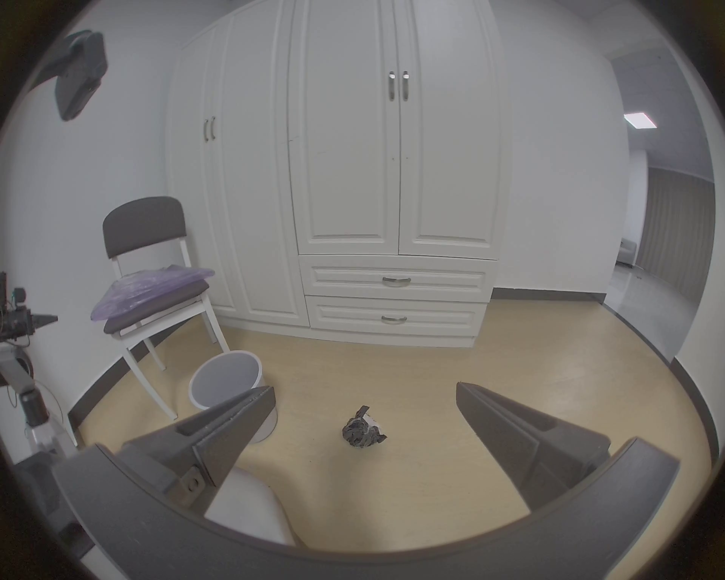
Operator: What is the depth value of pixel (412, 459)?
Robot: Roughly 44.3 centimetres.
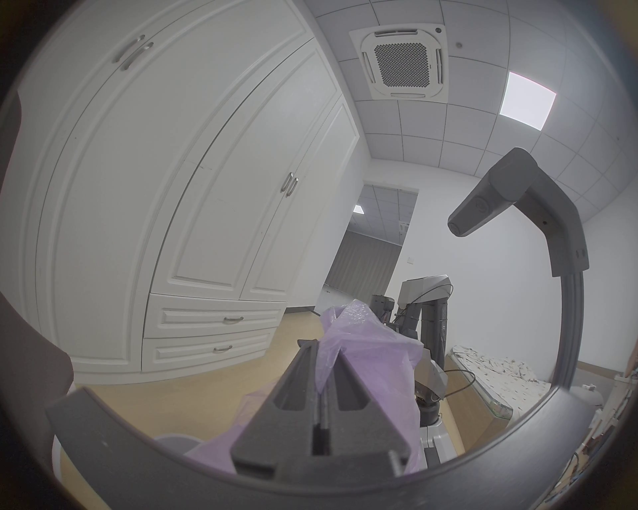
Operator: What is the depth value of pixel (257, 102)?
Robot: Roughly 48.4 centimetres.
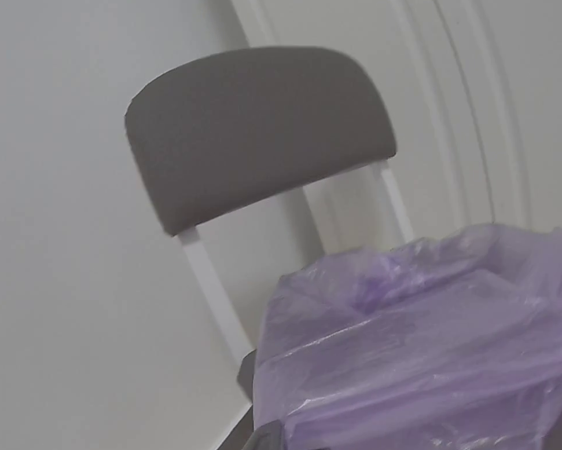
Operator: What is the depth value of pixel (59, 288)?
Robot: Roughly 43.5 centimetres.
